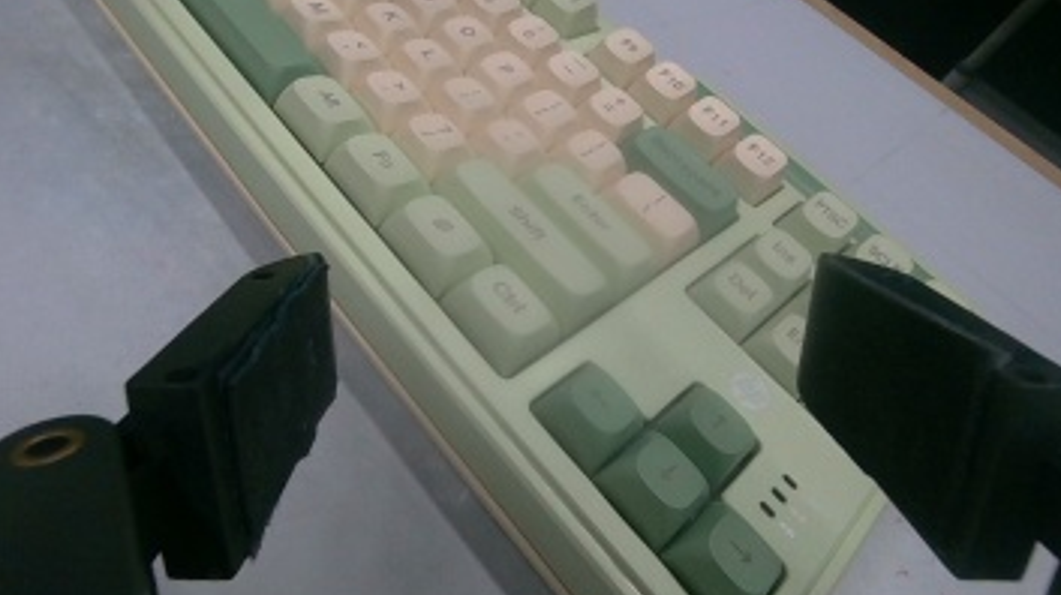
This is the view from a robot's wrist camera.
Suppose the image were accidentally flipped left-to-right. On which side of centre would the green space bar then be, left or right? Answer in JSON. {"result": "right"}
Seen from behind a backlit sign showing this photo, does the Ctrl key at (491, 305) appear to the left or right of the green space bar? Answer in JSON. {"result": "left"}
